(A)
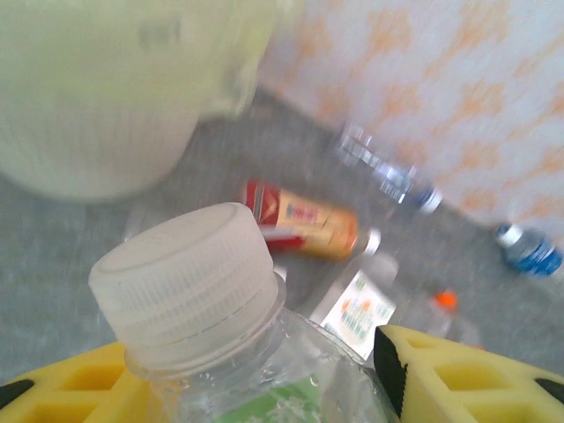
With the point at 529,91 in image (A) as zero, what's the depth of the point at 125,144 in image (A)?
-137mm
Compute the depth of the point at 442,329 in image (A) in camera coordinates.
403mm
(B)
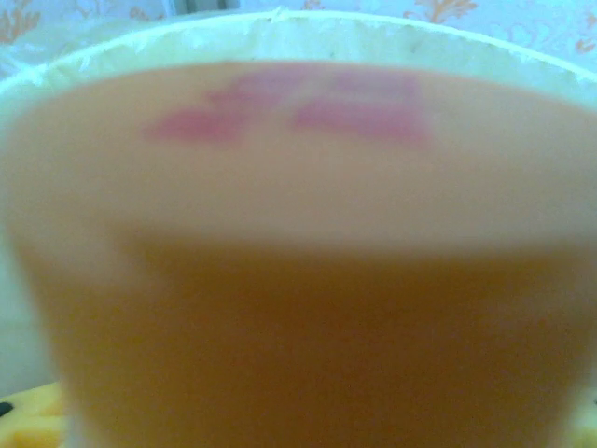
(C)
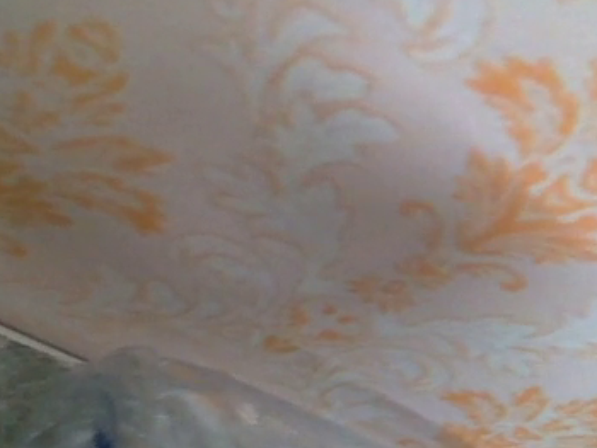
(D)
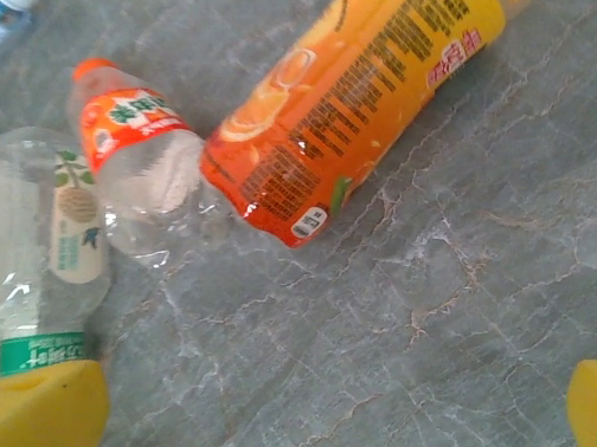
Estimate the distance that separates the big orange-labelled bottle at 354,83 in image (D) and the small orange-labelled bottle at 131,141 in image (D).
117mm
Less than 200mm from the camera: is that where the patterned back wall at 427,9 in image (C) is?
yep
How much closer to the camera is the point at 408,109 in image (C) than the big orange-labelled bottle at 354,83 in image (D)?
70mm
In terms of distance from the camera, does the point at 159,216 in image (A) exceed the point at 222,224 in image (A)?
yep
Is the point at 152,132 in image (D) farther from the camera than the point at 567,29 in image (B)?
yep
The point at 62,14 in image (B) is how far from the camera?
183mm
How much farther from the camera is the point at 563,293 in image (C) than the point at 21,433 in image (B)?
66mm
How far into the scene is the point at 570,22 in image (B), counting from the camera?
170mm
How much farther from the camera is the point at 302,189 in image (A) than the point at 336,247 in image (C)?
345mm
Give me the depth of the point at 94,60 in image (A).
146mm
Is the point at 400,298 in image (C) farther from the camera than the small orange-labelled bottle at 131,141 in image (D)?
nope
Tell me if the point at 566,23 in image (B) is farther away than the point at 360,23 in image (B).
yep
